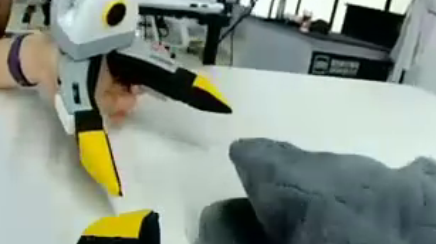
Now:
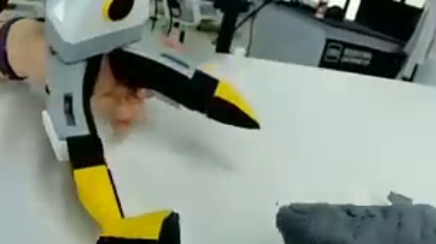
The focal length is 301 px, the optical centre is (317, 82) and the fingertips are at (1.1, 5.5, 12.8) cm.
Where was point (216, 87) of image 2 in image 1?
[194, 79]
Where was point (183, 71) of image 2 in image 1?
[167, 68]
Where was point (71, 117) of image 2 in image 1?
[78, 100]
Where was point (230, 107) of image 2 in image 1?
[207, 95]
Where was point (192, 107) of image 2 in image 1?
[176, 97]
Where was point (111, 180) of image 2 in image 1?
[110, 151]
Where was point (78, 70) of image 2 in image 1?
[83, 66]
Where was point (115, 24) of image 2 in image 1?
[112, 29]
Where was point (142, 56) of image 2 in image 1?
[134, 57]
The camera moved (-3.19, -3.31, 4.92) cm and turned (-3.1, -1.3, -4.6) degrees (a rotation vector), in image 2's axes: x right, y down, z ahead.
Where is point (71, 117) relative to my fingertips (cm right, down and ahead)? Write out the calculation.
Same point in image 1: (78, 100)
Lens distortion: too large to triangulate
Depth by eye: about 13.3 cm
Right of the camera: about -14.5 cm
Down from the camera: about 2.0 cm
From the fingertips = (right, down, depth) - fingertips = (-14.5, 2.0, 13.3) - (1.1, 5.5, 12.8) = (-15.6, -3.5, 0.5) cm
Between the fingers? no
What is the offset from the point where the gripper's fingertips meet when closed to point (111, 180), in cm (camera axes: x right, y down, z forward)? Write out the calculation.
Same point in image 1: (110, 151)
Lens distortion: too large to triangulate
Depth by eye: about 13.5 cm
Right of the camera: about -11.7 cm
Down from the camera: about 5.6 cm
From the fingertips = (right, down, depth) - fingertips = (-11.7, 5.6, 13.5) - (1.1, 5.5, 12.8) = (-12.8, 0.1, 0.7) cm
Between the fingers? no
